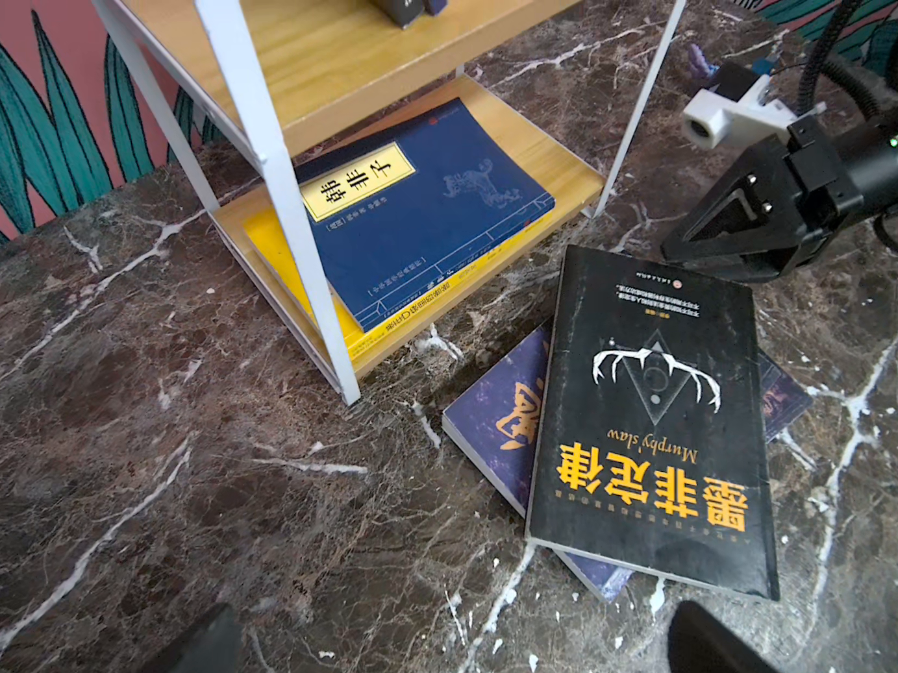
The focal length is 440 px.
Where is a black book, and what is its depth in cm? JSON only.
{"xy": [650, 482], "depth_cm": 27.4}
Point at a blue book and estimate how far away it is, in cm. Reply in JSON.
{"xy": [417, 198], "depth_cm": 34.4}
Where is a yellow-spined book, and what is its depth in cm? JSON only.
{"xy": [265, 233], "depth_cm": 34.0}
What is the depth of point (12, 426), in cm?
33.0
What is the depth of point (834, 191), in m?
0.26
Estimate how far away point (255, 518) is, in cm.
30.2
